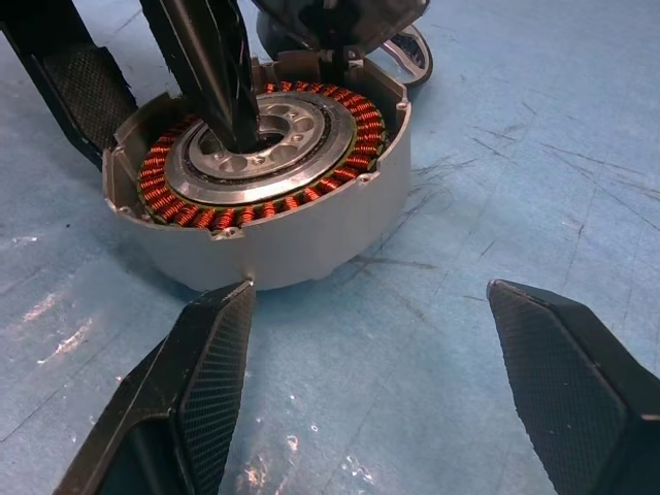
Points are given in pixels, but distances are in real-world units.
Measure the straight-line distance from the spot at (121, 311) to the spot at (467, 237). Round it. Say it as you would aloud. twelve centimetres
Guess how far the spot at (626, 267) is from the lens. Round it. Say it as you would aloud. fifteen centimetres
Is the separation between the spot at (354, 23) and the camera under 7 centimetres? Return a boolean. false
